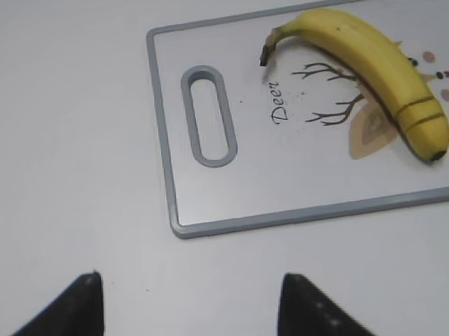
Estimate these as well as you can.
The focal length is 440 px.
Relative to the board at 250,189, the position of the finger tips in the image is lower.
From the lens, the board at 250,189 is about 37 cm away.
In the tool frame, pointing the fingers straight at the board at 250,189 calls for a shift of 5 cm to the right and 6 cm down.
